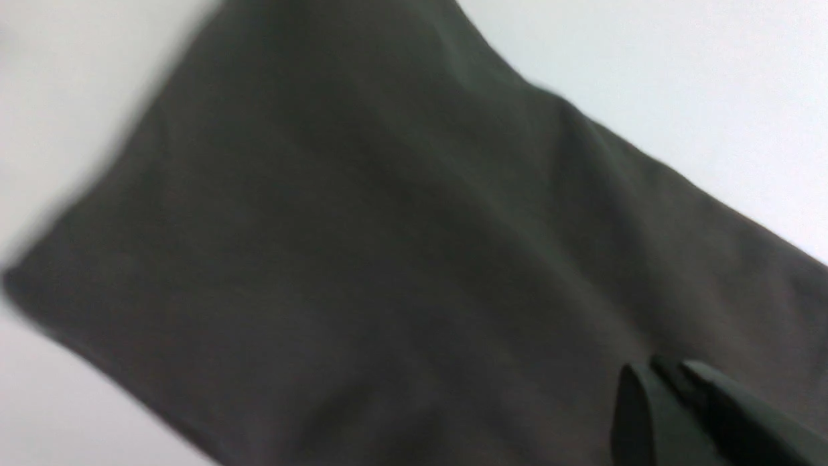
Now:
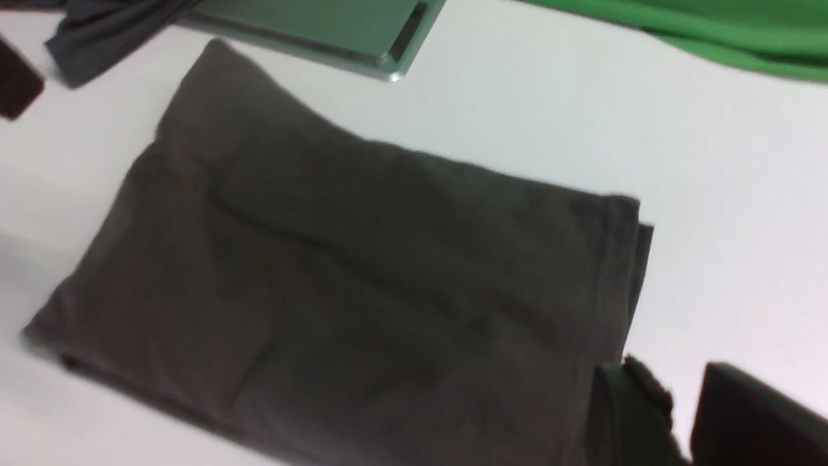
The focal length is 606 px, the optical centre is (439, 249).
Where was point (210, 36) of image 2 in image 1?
out of view
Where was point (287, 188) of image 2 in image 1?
out of view
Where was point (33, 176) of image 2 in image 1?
out of view
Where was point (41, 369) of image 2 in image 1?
out of view
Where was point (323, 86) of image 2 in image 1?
out of view
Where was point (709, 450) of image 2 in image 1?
on the gripper
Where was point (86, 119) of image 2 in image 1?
out of view
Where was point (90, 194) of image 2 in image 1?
out of view
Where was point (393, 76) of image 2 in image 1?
out of view
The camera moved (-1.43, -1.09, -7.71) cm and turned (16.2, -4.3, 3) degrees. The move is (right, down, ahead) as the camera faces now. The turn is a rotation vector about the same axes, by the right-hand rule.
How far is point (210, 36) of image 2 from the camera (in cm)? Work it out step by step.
Match in image 1: out of view, so can't triangulate
Depth ≈ 53.4 cm
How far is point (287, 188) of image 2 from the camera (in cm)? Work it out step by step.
Match in image 1: out of view, so can't triangulate
Depth ≈ 41.0 cm
